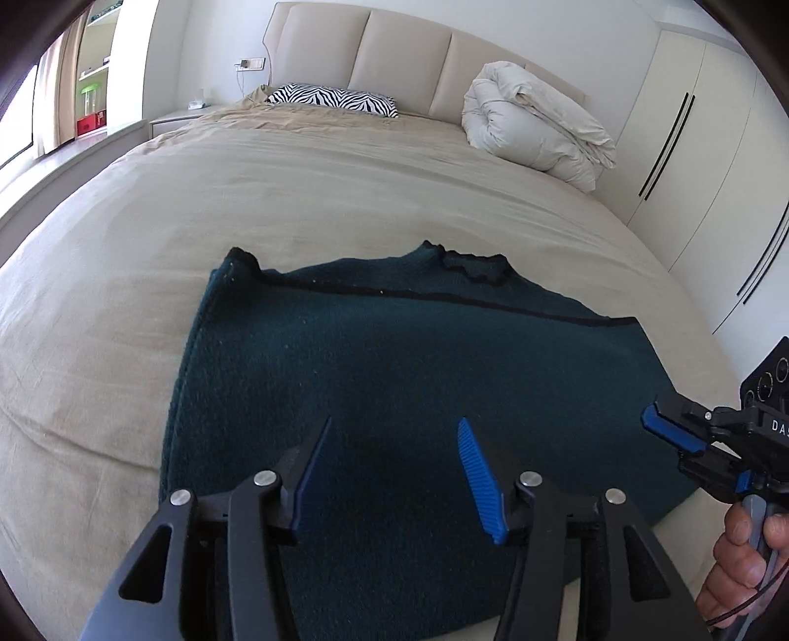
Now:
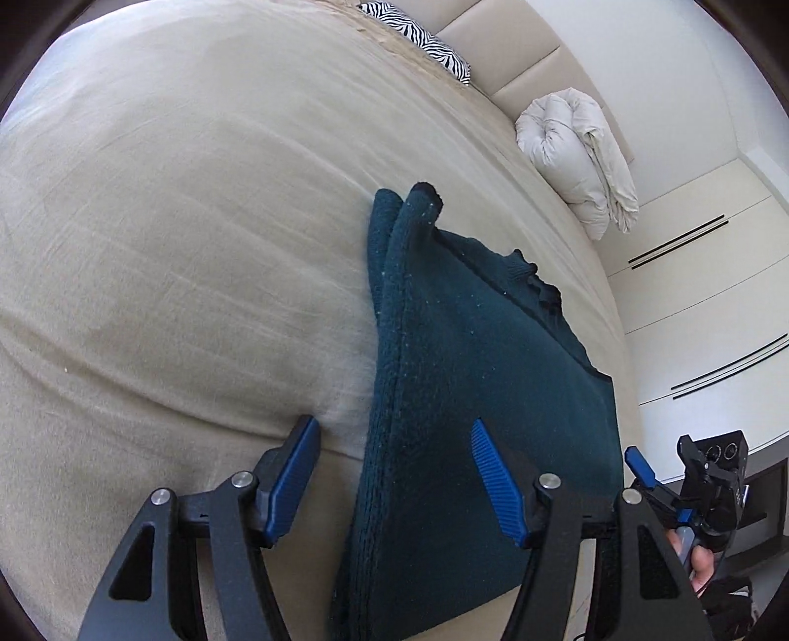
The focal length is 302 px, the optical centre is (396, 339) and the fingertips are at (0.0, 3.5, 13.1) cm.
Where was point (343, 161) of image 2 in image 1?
[198, 264]
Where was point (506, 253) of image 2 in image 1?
[406, 252]
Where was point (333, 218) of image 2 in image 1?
[177, 312]
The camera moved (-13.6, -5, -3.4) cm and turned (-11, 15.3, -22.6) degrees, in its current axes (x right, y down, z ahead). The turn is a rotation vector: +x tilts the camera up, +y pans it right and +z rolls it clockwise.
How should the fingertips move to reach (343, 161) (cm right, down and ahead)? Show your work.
Same point in image 1: (198, 264)
Lens distortion: too large to triangulate
Estimated depth ≈ 17.6 cm
Right of the camera ≈ -3.6 cm
Down from the camera ≈ -12.0 cm
From the fingertips = (right, down, depth) − fingertips = (-3.6, -12.0, 17.6) − (0.0, 3.5, 13.1) = (-3.6, -15.5, 4.5) cm
Would closing now pinch that exact spot? no
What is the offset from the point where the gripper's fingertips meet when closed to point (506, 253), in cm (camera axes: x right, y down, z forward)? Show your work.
Same point in image 1: (406, 252)
Lens distortion: small
Without the rotation = (406, 252) rotated by (11, -15.3, 22.6) degrees = (372, 180)
Parallax in x = 372 − 506 = -134 px
Pixels from centre = 372 − 396 = -24 px
Depth = (focal length × move right − pixels from centre × move ahead) ÷ parallax = (302 × (-13.6) − (-24) × (-3.4)) ÷ (-134) = (-4107.2 − 81.6) ÷ (-134) = -4188.8 ÷ (-134) = 31.3 cm
Right of the camera ≈ 12.3 cm
Down from the camera ≈ -9.7 cm
From the fingertips = (right, down, depth) − fingertips = (12.3, -9.7, 31.3) − (0.0, 3.5, 13.1) = (12.3, -13.2, 18.2) cm
Would closing now pinch that exact spot? no
